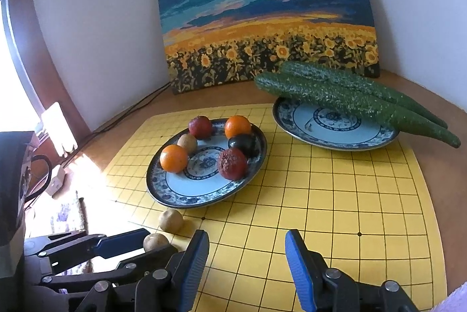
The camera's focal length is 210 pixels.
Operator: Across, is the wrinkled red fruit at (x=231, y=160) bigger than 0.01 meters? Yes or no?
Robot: Yes.
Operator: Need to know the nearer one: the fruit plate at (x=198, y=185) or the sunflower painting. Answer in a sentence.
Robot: Measured from the camera, the closer of the fruit plate at (x=198, y=185) and the sunflower painting is the fruit plate.
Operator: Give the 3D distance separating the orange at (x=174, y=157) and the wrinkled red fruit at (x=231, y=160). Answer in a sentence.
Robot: The actual distance between the orange at (x=174, y=157) and the wrinkled red fruit at (x=231, y=160) is close to 0.073 meters.
